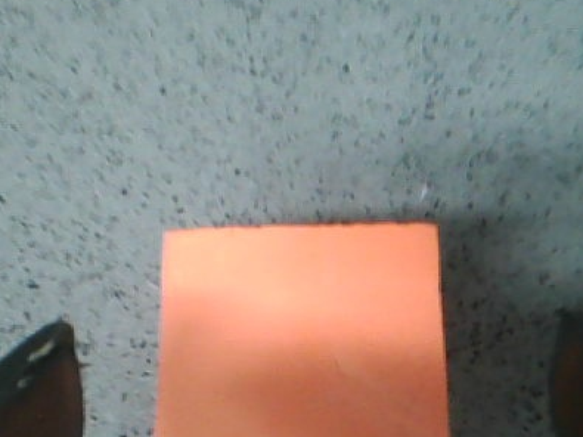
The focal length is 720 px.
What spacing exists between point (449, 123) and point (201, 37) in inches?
3.42

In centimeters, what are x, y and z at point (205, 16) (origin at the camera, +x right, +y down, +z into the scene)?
(-2.9, -6.8, 24.3)

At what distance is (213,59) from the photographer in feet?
0.783

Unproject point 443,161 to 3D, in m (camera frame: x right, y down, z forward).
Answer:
(0.047, -0.018, 0.223)

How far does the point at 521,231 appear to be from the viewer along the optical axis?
0.708 ft

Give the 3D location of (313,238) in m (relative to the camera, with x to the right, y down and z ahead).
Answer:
(0.005, 0.004, 0.158)

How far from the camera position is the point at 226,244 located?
0.159 meters

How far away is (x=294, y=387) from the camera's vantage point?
0.490 ft

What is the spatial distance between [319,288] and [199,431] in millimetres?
37

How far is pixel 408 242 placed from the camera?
0.512ft

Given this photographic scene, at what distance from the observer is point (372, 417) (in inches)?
5.78

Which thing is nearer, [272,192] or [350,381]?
[350,381]

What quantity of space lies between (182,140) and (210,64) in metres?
0.028

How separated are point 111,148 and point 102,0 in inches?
2.16

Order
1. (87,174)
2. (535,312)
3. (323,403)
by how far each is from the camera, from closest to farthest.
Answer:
(323,403) < (535,312) < (87,174)

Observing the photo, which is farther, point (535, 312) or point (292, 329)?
point (535, 312)

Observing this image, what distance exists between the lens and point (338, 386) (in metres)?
0.149

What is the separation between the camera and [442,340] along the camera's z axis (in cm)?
15.0

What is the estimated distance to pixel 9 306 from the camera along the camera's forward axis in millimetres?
220

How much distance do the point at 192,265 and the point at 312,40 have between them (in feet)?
0.358

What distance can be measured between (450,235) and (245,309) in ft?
0.282

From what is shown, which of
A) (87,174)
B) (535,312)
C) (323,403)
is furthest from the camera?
(87,174)

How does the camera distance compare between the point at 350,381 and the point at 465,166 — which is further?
the point at 465,166
